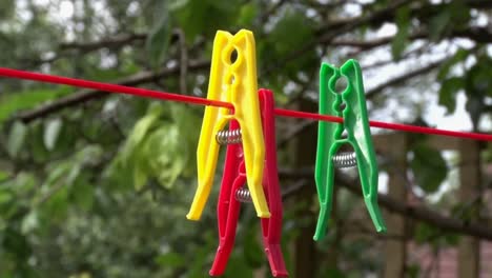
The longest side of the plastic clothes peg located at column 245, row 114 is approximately 8 cm.
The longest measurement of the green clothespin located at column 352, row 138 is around 7 cm.
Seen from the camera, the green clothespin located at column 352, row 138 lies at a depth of 55 cm.
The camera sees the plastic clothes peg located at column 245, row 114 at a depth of 53 cm.
